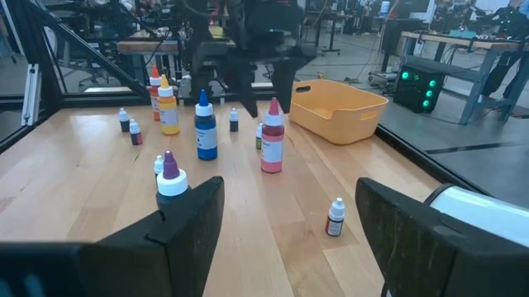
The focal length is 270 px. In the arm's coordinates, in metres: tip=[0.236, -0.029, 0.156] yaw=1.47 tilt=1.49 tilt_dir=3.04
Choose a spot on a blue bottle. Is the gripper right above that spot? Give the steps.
Blue bottle: pixel (204, 116)
Spot straight below the gripper: below the picture
Error right in the picture ≈ -0.103 m
Error up in the picture ≈ 0.311 m
Picture right, in the arm's axes = (cos(yaw), sin(yaw)) = (cos(1.47), sin(1.47)) = (0.101, 0.995)
Picture up, in the arm's axes = (-sin(yaw), cos(yaw)) = (-0.995, 0.101)
Move = error right * picture right + error up * picture up = -0.103 * (0.101, 0.995) + 0.311 * (-0.995, 0.101) = (-0.320, -0.071) m
New position = tip + move = (0.236, -0.029) + (-0.320, -0.071) = (-0.084, -0.100) m
Distance to move = sqrt((-0.320)^2 + (-0.071)^2) = 0.328 m
Lined up (within 0.02 m)? 0.328 >= 0.02, so no
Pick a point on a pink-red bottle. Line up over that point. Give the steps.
Pink-red bottle: pixel (273, 124)
Spot straight below the gripper: below the picture
Error right in the picture ≈ 0.004 m
Error up in the picture ≈ 0.282 m
Picture right, in the arm's axes = (cos(yaw), sin(yaw)) = (cos(1.47), sin(1.47)) = (0.101, 0.995)
Picture up, in the arm's axes = (-sin(yaw), cos(yaw)) = (-0.995, 0.101)
Move = error right * picture right + error up * picture up = 0.004 * (0.101, 0.995) + 0.282 * (-0.995, 0.101) = (-0.280, 0.032) m
New position = tip + move = (0.236, -0.029) + (-0.280, 0.032) = (-0.044, 0.003) m
Distance to move = sqrt((-0.280)^2 + 0.032^2) = 0.282 m
Already lined up (within 0.02 m)? 0.282 >= 0.02, so no
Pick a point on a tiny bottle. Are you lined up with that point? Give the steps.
Tiny bottle: pixel (336, 210)
Spot straight below the gripper: below the picture
Error right in the picture ≈ 0.073 m
Error up in the picture ≈ 0.149 m
Picture right, in the arm's axes = (cos(yaw), sin(yaw)) = (cos(1.47), sin(1.47)) = (0.101, 0.995)
Picture up, in the arm's axes = (-sin(yaw), cos(yaw)) = (-0.995, 0.101)
Move = error right * picture right + error up * picture up = 0.073 * (0.101, 0.995) + 0.149 * (-0.995, 0.101) = (-0.141, 0.088) m
New position = tip + move = (0.236, -0.029) + (-0.141, 0.088) = (0.095, 0.059) m
Distance to move = sqrt((-0.141)^2 + 0.088^2) = 0.166 m
Lined up (within 0.02 m)? 0.166 >= 0.02, so no
